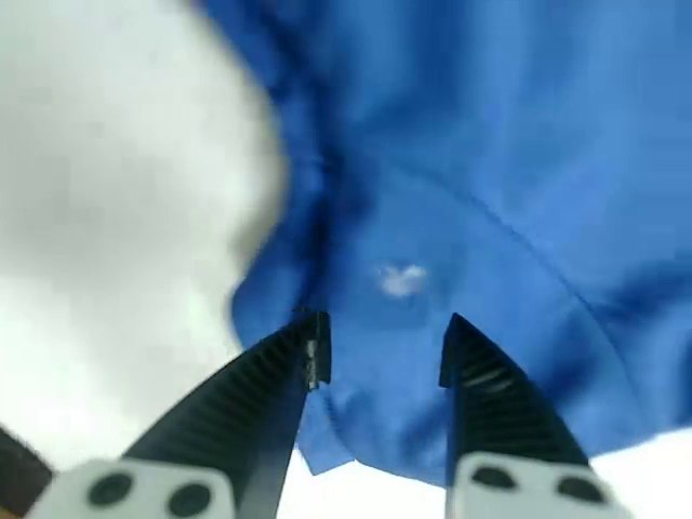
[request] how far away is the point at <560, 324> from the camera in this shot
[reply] Close to 6.3 inches.
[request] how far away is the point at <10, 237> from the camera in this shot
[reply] Close to 6.1 inches.
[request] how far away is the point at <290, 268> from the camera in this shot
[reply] Close to 5.9 inches.
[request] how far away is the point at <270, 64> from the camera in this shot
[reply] Close to 5.1 inches.
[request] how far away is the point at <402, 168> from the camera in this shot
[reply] Close to 5.5 inches.
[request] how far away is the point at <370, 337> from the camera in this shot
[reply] Close to 6.3 inches.
